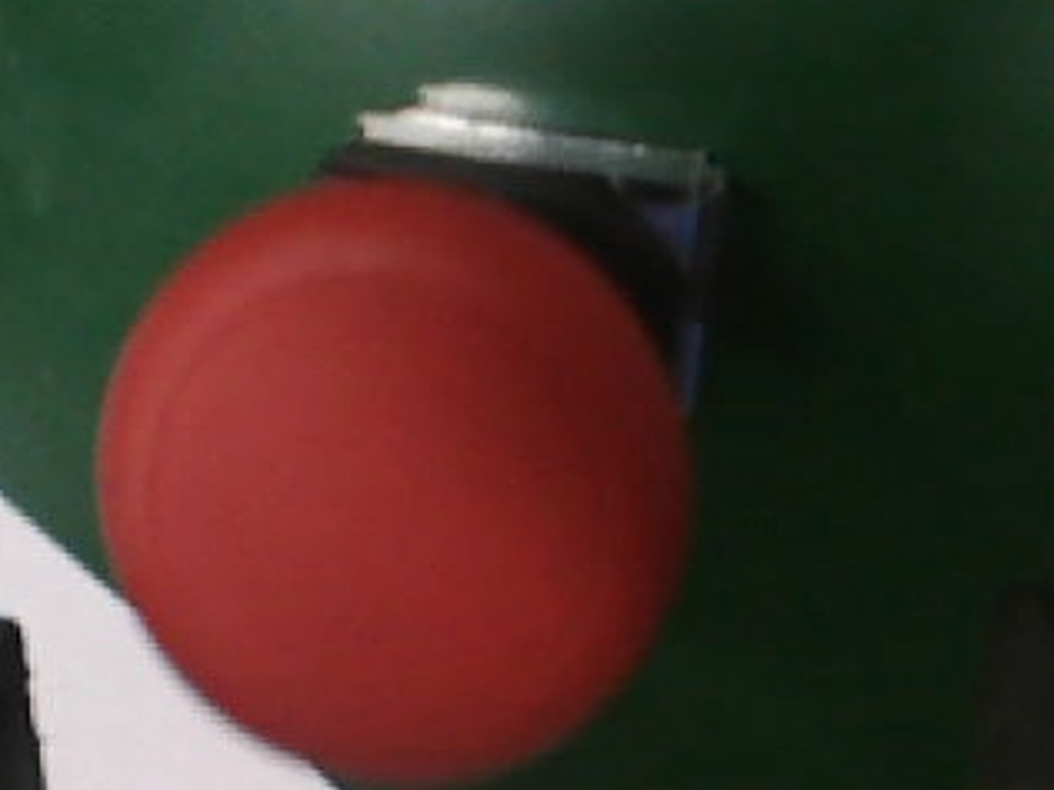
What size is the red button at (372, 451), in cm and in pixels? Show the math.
Real span ≈ 3.9 cm
Opposite edges: (185, 265), (612, 691)
Span in pixels = sqrt((612 - 185)^2 + (691 - 265)^2) = 603 px
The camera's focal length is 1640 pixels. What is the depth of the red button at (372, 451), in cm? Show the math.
Depth = focal length * real span / span in pixels = 1640 * 3.9 / 603 = 10.6 cm
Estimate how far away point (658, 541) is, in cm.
10.6
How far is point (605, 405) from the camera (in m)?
0.10
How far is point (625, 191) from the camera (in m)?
0.15
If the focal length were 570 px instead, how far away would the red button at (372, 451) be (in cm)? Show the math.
Depth = focal length * real span / span in pixels = 570 * 3.9 / 603 = 3.7 cm
